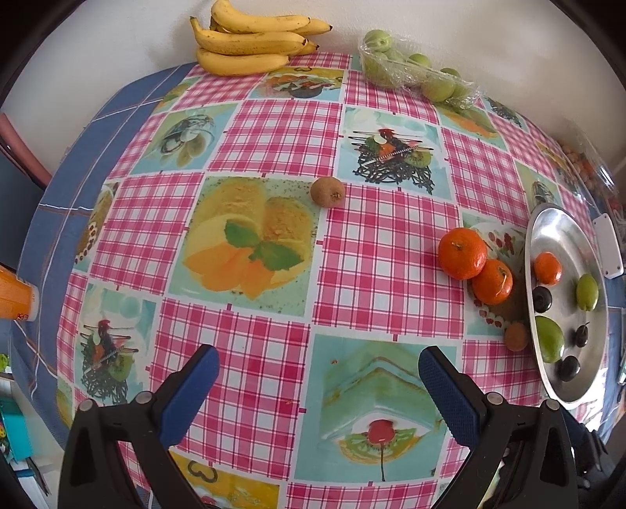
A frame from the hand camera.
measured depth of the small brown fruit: 17.2 centimeters
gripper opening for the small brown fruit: 2.8 centimeters
